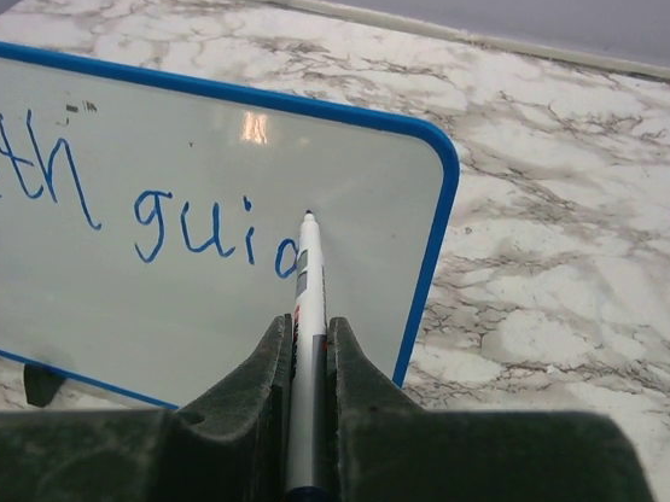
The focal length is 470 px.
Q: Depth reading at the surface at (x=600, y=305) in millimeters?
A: Around 367 mm.
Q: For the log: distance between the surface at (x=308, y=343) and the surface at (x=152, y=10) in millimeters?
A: I get 650 mm.
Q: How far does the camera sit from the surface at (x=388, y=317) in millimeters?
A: Its depth is about 220 mm.
